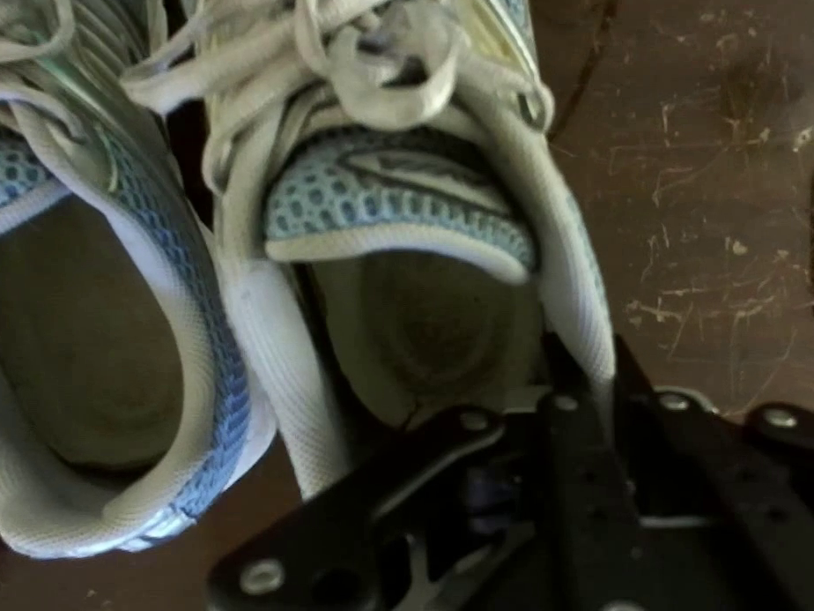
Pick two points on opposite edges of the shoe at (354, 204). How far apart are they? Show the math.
Physical size: about 6.7 cm
Edges: (218, 245), (547, 148)
Size in the image = sqrt((547 - 218)^2 + (245 - 148)^2) = 343 px
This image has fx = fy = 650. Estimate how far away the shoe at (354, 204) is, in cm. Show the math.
Distance from the camera = focal length * physical size / size in the image = 650 * 6.7 / 343 = 12.7 cm
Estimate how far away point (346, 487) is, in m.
0.101
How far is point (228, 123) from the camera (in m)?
0.123
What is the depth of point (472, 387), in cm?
16.6
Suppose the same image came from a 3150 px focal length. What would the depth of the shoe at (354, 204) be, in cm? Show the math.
Distance from the camera = focal length * physical size / size in the image = 3150 * 6.7 / 343 = 61.5 cm
